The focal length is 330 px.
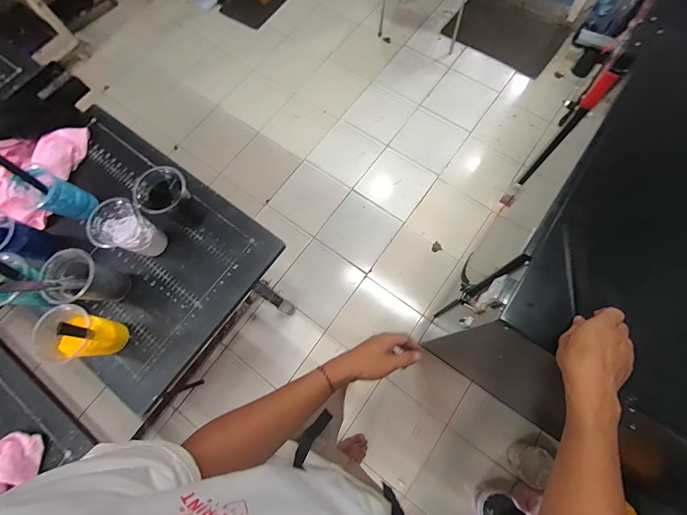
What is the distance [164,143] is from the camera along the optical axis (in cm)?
169.0

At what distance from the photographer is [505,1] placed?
1.76 meters

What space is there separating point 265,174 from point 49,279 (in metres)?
1.16

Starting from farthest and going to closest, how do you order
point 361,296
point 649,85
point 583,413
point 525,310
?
point 361,296
point 649,85
point 525,310
point 583,413

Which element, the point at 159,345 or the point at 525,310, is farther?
the point at 159,345

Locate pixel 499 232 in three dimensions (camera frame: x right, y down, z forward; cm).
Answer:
(62.1, -10.0, 131.0)

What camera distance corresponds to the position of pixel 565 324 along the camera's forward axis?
48.3 centimetres

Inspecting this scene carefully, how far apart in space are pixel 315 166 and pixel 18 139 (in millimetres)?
1082

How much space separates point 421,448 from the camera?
48.42 inches

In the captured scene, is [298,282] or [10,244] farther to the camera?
[298,282]

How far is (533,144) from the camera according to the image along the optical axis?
1557 mm

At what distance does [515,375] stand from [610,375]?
952mm

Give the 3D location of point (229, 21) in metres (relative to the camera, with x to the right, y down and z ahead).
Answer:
(-0.616, -1.273, 1.795)

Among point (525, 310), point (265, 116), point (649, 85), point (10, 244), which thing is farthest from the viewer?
point (265, 116)

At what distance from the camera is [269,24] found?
180.5 centimetres

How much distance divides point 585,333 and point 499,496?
932mm

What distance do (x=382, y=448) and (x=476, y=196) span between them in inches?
44.43

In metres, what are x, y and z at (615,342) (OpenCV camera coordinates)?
(0.332, 0.103, 0.401)

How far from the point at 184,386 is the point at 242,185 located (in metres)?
0.91

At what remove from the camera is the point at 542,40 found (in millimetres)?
1800

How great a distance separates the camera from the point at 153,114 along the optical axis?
1711 mm

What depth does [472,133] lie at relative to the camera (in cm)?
162.3

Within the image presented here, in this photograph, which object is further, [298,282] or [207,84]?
[207,84]
